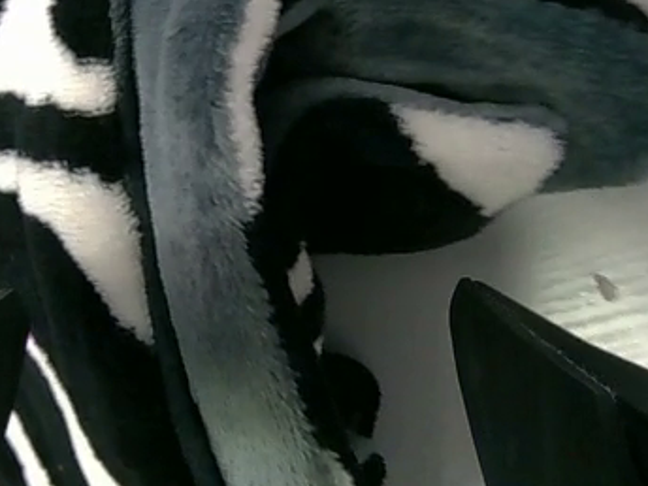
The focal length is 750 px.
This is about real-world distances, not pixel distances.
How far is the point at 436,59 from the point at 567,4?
0.085 feet

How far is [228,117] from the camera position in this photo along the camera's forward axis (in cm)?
11.7

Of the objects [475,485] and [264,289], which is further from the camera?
[475,485]

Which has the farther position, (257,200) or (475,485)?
(475,485)

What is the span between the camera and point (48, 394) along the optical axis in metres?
0.21

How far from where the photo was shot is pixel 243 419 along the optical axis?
15.2 centimetres

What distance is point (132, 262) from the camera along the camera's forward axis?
14.7cm

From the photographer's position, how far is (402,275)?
0.21 m

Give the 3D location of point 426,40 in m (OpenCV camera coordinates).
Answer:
(0.019, -0.039, 0.143)

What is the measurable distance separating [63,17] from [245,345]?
7.3 cm

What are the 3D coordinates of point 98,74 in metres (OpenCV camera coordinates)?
(-0.043, -0.032, 0.139)

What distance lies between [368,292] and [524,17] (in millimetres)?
99

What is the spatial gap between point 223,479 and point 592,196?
4.16 inches

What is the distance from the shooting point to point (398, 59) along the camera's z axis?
5.73 inches

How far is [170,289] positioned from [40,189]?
0.121ft

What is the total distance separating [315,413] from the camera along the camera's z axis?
14.8cm

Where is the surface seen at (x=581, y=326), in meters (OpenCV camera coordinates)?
(0.062, 0.020, 0.188)

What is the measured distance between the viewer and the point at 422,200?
0.16 metres

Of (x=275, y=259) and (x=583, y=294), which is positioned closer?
(x=275, y=259)

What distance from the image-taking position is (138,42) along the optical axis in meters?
0.14

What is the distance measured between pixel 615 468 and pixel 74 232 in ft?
0.35
